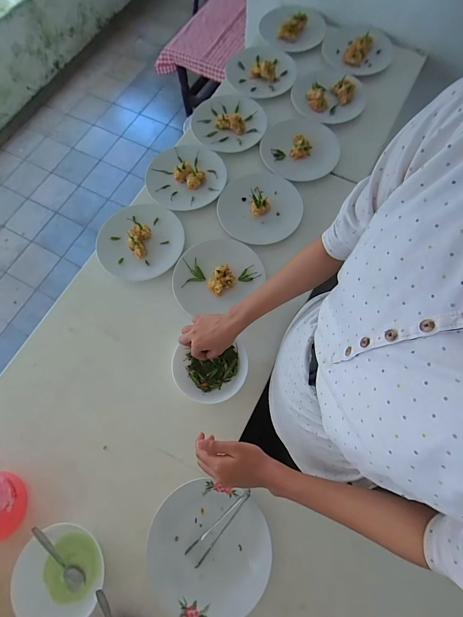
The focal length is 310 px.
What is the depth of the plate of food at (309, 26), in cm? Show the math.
Endpoints: (258, 28), (326, 28)
True size ≈ 21.3 cm
Apparent size = 326 − 258 = 68 px
Depth = focal length × true size / apparent size = 310 × 21.3 / 68 = 97.1 cm
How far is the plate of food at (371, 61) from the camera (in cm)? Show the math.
Endpoints: (321, 51), (393, 51)
True size ≈ 21.8 cm
Apparent size = 393 − 321 = 72 px
Depth = focal length × true size / apparent size = 310 × 21.8 / 72 = 93.9 cm
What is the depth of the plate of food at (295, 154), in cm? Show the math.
Endpoints: (259, 150), (340, 150)
True size ≈ 21.2 cm
Apparent size = 340 − 259 = 81 px
Depth = focal length × true size / apparent size = 310 × 21.2 / 81 = 81.1 cm
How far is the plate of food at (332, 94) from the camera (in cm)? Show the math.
Endpoints: (290, 98), (365, 98)
True size ≈ 21.0 cm
Apparent size = 365 − 290 = 75 px
Depth = focal length × true size / apparent size = 310 × 21.0 / 75 = 86.8 cm
